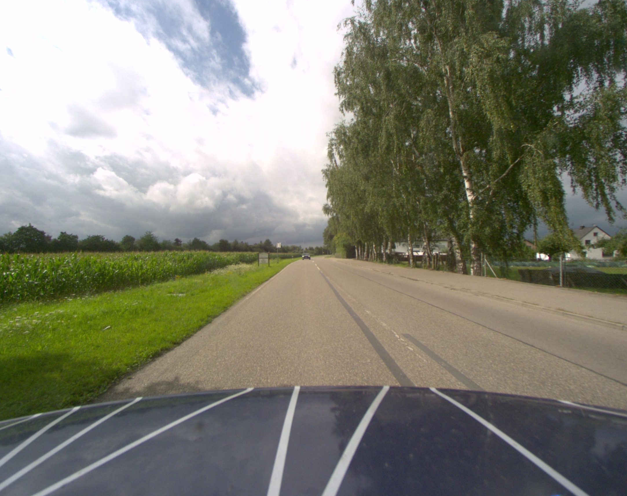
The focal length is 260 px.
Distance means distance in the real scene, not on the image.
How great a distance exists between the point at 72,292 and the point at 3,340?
7347mm

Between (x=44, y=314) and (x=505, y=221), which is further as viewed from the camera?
(x=505, y=221)

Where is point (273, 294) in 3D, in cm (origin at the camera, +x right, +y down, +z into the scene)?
(-167, 188, 1045)

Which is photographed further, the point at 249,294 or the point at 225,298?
the point at 249,294

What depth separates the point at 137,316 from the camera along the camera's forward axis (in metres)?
6.22

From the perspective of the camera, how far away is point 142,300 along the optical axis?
8.25 m

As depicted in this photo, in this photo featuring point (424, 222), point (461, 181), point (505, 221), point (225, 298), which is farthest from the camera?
point (424, 222)

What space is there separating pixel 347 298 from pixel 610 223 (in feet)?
27.4

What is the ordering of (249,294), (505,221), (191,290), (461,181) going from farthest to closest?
1. (461,181)
2. (505,221)
3. (191,290)
4. (249,294)

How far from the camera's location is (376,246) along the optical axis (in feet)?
100

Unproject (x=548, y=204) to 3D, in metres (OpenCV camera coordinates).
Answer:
(8.20, -1.51, 9.85)

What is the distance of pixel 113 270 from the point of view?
461 inches

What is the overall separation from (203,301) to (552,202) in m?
11.6

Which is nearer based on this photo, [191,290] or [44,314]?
[44,314]

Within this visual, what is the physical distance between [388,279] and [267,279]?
270 inches

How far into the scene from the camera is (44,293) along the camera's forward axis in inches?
345

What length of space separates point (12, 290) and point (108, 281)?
140 inches

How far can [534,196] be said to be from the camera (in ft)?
30.8

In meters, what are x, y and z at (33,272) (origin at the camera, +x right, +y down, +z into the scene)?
(-9.67, 0.84, 8.46)

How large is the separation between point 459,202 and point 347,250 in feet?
114

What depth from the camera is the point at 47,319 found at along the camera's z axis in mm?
5453

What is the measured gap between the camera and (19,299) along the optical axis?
8030 mm

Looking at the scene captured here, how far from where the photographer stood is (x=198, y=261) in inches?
801
